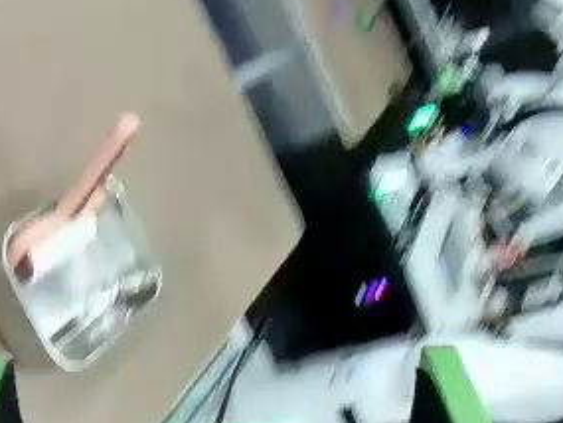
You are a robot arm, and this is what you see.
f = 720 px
Query: Estimate, in the real 3D scene, the distance from pixel (x=214, y=115) to pixel (x=390, y=299). [centimeters] Format: JSON
Result: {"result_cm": 138.5}
Query: Out of pixel (x=376, y=26) and pixel (x=10, y=58), which is closer in? Format: JSON
Result: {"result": "pixel (x=10, y=58)"}
Query: How much distance lies between pixel (x=34, y=230) and pixel (x=257, y=151), point to point? [centimeters] Format: JSON
Result: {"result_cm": 58.9}
Query: Would pixel (x=214, y=115) be more than 50cm from the camera in this shot? Format: JSON
Result: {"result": true}
Query: depth from camera for pixel (x=34, y=230)
[centimeters] Format: JSON
Result: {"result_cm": 56.4}
Query: Pixel (x=538, y=402) to pixel (x=10, y=58), how far? [centimeters] Format: JSON
Result: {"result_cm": 72.9}
Query: Give the depth of pixel (x=390, y=299) relative to the camera. [centimeters] Format: JSON
Result: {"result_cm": 227.1}
Query: Compare pixel (x=538, y=402) with pixel (x=257, y=151): which one is closer to the camera? Format: JSON
Result: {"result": "pixel (x=538, y=402)"}
